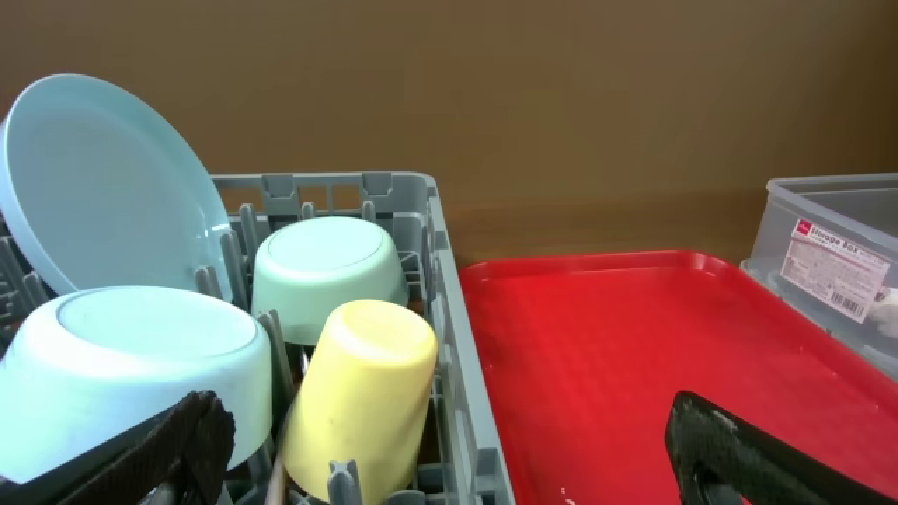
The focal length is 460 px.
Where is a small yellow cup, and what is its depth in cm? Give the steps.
Position in the image: (359, 408)
Opposite edges: (300, 389), (424, 415)
Apparent size = sqrt((424 - 300)**2 + (415 - 389)**2) = 127 px
Actual size ~ 6.3 cm
Distance = focal length * actual size / apparent size = 460 * 6.3 / 127 = 22.8 cm
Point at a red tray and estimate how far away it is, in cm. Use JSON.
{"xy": [609, 330], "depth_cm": 39.3}
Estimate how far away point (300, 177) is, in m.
0.43
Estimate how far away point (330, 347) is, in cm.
21.2
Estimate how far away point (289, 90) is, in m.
0.54
